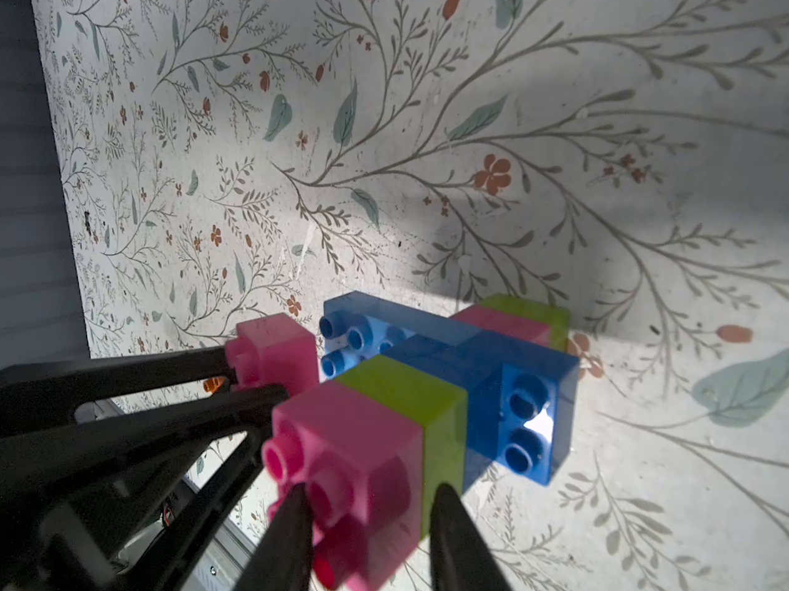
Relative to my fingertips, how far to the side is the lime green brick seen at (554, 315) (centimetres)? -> 7 cm right
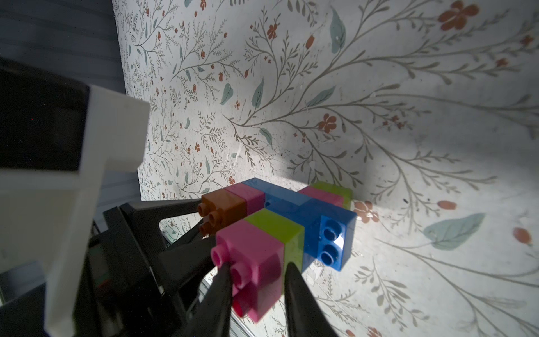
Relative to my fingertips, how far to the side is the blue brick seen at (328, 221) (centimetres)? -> 4 cm right
